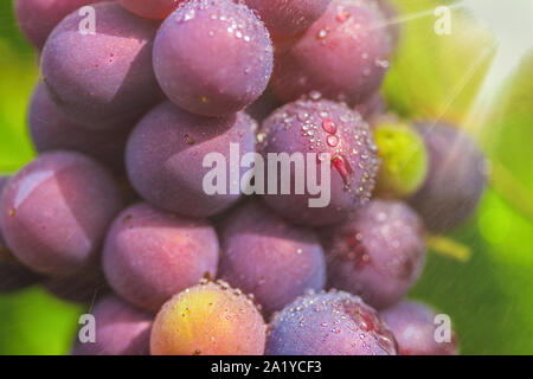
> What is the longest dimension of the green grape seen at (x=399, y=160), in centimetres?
1.2 cm.
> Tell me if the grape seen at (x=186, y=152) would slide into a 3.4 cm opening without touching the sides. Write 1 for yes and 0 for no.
1
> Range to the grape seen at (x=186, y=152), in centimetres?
10.9 cm.
